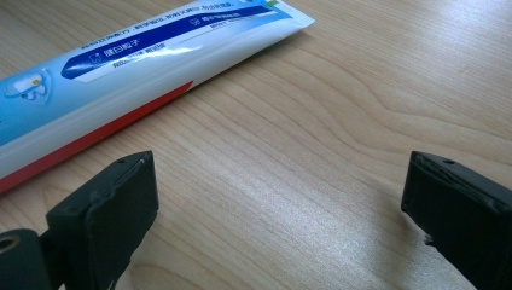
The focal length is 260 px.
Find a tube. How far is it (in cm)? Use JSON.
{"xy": [121, 67], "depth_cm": 10.9}
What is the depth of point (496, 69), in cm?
13.4
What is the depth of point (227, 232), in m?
0.102
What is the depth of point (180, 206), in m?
0.108
